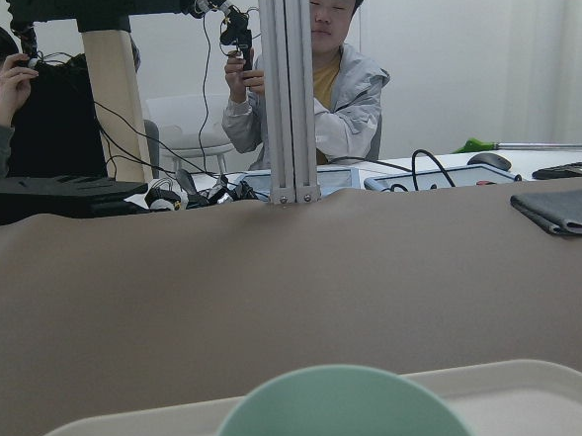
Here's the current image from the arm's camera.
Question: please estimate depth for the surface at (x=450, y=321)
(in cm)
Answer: 33.7

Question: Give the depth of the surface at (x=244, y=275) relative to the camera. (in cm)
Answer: 43.5

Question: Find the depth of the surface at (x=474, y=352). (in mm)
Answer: 301

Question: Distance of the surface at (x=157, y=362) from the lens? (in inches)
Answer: 12.4

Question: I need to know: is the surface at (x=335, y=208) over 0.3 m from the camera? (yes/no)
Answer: Yes.

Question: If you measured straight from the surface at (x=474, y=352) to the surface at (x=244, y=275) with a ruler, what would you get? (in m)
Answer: 0.214

